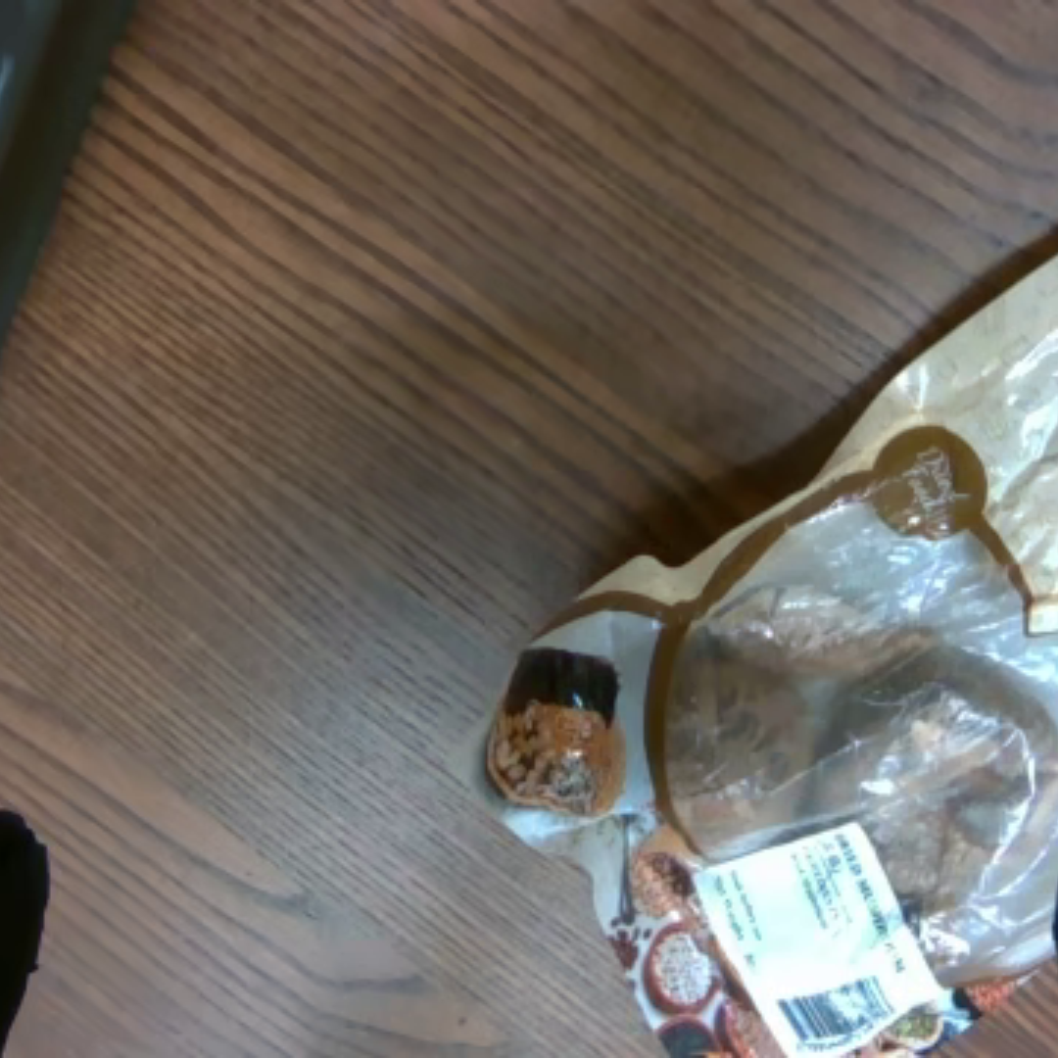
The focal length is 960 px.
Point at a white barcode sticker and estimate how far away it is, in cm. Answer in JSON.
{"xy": [815, 938], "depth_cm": 20.9}
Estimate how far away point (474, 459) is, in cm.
23.1
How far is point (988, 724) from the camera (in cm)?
19.5
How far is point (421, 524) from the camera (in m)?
0.24
